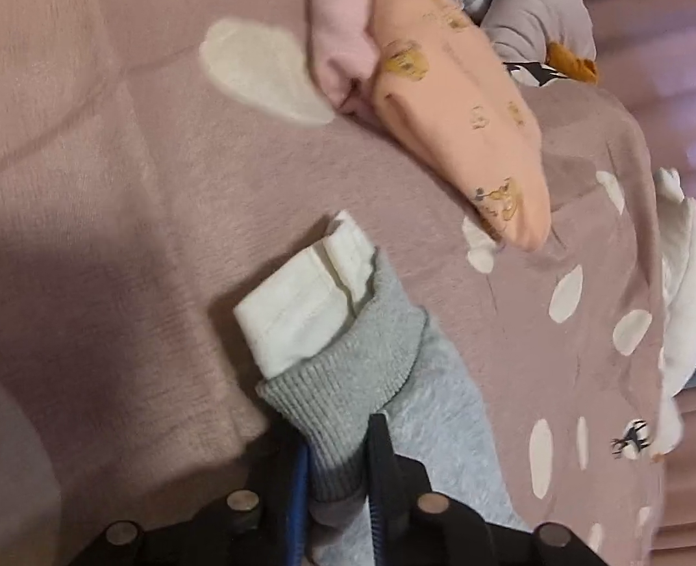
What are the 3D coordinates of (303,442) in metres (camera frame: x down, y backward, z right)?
(0.042, -0.100, -0.012)

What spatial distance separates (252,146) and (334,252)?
0.157 feet

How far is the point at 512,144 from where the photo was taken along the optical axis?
0.231 meters

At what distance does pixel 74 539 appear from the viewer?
0.059m

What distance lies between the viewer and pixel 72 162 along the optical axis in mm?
82

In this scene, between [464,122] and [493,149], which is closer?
[464,122]

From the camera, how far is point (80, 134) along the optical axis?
3.35 inches

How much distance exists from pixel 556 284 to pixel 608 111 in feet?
0.889

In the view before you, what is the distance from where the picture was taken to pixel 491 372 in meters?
0.237

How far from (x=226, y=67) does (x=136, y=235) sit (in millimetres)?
80

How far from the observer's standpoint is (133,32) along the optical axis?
103mm

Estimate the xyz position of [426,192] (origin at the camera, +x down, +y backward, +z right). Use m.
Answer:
(-0.050, -0.212, 0.043)

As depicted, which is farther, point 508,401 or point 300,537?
point 508,401

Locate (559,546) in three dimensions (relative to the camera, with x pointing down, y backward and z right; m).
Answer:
(0.049, -0.057, 0.042)

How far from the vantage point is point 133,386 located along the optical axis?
0.083 meters

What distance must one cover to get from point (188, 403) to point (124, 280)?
0.115 ft

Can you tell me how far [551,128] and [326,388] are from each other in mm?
462

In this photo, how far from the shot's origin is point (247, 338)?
0.335 feet

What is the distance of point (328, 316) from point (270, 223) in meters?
0.036

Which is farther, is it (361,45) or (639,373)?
(639,373)

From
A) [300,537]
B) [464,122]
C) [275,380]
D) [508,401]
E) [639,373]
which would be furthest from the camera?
[639,373]

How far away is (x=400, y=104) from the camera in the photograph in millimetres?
164

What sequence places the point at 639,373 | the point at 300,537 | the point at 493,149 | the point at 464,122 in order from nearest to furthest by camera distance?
the point at 300,537, the point at 464,122, the point at 493,149, the point at 639,373
